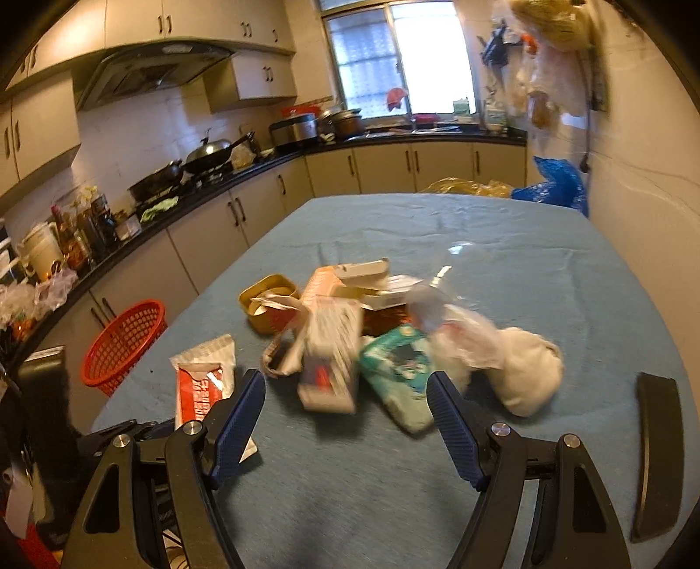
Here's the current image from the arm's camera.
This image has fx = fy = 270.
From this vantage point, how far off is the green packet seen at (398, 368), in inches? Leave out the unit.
7.2
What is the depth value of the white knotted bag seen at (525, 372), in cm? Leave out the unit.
15.1
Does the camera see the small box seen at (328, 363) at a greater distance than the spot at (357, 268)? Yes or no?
no
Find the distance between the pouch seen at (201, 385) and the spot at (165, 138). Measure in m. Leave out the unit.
1.720
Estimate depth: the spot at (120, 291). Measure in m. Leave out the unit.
0.683
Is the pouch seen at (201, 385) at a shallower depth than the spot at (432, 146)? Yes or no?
yes
